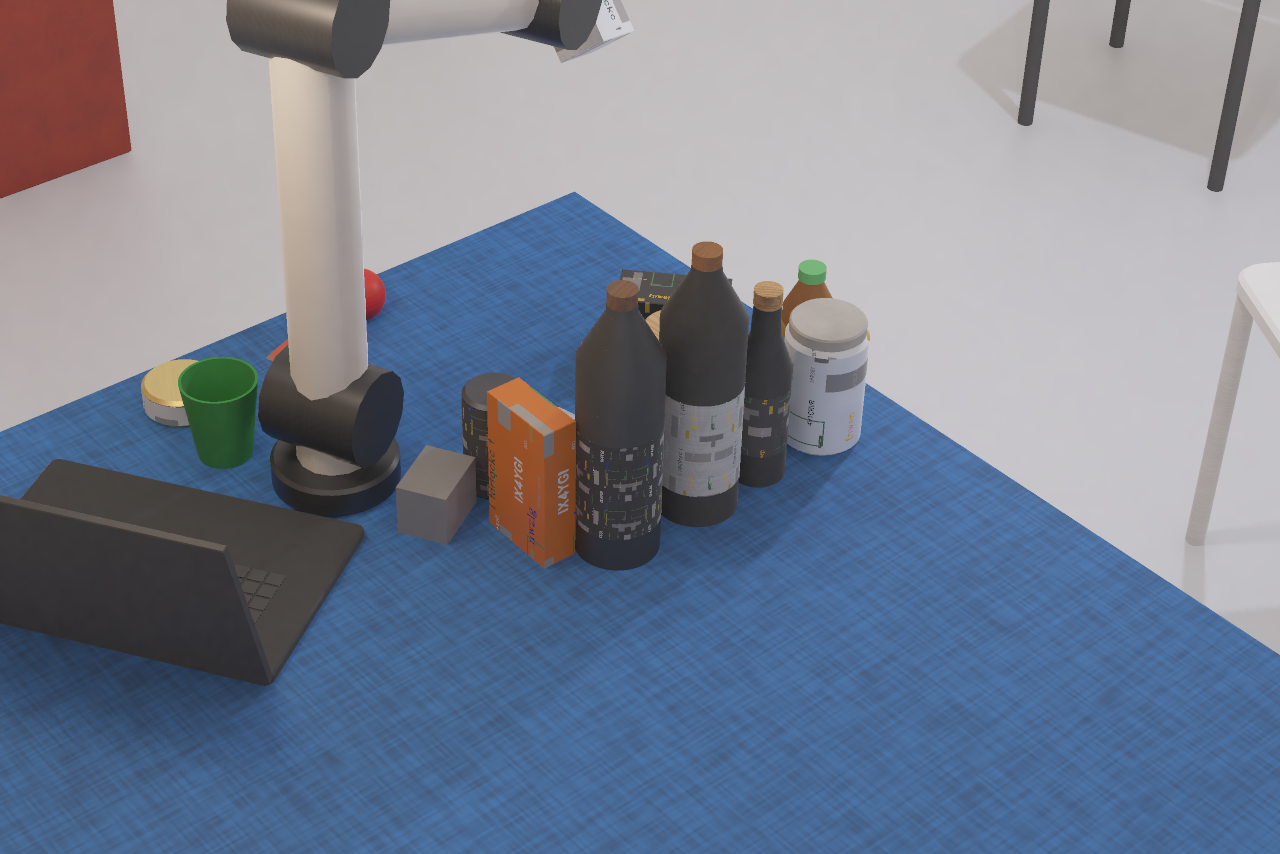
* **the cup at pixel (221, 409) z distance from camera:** 2.4 meters
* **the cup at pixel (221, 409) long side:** 0.1 meters
